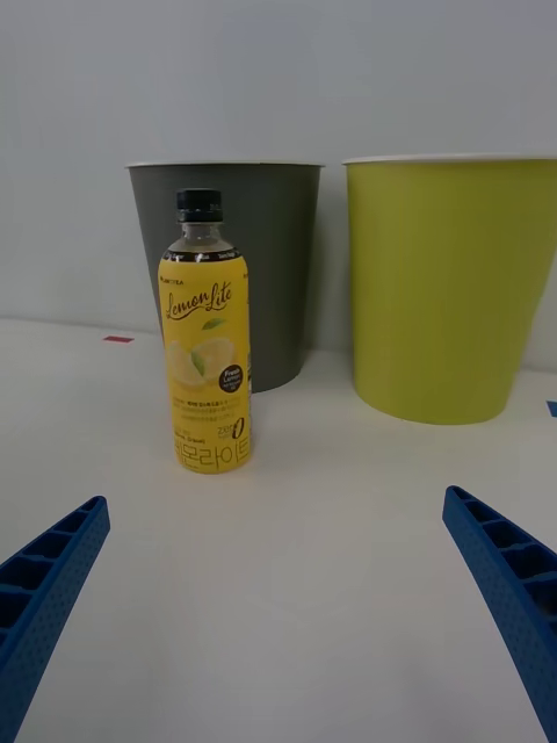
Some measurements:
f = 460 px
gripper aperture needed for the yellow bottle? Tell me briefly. I'd estimate 2.3 in.
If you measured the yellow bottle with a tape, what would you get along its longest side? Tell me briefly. 8.0 in.
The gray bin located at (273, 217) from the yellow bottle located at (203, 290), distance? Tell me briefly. Around 6.3 in.
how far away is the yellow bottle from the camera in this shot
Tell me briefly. About 11.7 in from the camera.
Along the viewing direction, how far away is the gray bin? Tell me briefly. Depth: 16.6 in.
